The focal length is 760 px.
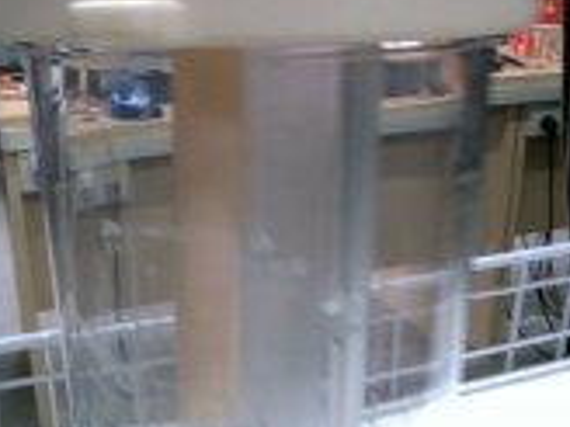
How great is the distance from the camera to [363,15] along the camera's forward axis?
0.100m

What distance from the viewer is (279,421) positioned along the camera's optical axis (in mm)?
114

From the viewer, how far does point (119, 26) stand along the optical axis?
3.90 inches

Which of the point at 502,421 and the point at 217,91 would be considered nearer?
the point at 217,91

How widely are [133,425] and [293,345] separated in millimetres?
30

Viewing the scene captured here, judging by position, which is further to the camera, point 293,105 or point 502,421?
point 502,421

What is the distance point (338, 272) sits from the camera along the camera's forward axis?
11.0 centimetres

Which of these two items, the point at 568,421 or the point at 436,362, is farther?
the point at 568,421

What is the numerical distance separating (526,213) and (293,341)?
6.542 feet

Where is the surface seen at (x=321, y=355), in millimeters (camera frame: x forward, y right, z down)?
(113, 5, 21)

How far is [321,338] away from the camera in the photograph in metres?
0.112

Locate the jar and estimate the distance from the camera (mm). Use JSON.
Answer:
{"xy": [248, 338], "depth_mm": 111}

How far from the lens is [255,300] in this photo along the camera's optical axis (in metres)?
0.109

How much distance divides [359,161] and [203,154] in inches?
0.85

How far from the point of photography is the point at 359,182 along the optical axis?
4.22 inches

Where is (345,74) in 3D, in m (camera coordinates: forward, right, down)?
(0.102, 0.008, -0.018)

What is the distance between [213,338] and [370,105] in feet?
0.132

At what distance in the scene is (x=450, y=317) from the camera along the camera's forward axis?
0.405ft
